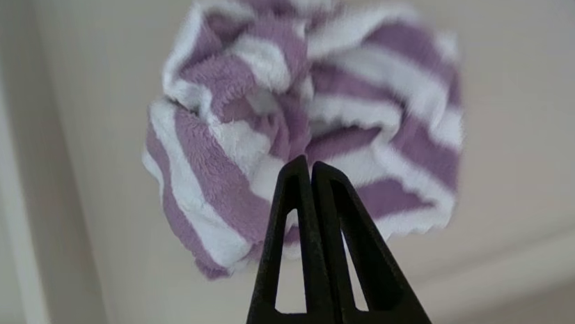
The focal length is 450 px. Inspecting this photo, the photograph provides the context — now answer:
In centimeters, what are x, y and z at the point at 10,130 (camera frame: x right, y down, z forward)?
(-18.2, -2.0, 29.2)

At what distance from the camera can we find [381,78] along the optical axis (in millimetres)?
289

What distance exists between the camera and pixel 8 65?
318 mm

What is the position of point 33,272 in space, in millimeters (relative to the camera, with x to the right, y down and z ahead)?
(-153, 67, 263)

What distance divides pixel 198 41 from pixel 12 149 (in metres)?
0.15

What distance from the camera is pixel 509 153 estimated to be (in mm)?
294

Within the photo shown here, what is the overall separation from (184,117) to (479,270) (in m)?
0.20

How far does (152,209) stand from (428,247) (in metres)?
0.19

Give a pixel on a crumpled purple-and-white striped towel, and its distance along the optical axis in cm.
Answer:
[308, 113], 28.6 cm

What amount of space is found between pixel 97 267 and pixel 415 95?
0.25 meters

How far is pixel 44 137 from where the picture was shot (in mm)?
325

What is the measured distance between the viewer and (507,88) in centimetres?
30.5

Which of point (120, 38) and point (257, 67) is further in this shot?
point (120, 38)

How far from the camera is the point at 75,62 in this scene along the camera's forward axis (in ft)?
1.21

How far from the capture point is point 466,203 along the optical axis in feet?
0.95

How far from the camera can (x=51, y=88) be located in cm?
36.4

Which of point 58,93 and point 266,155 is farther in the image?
point 58,93

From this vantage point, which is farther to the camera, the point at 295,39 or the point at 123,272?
the point at 123,272
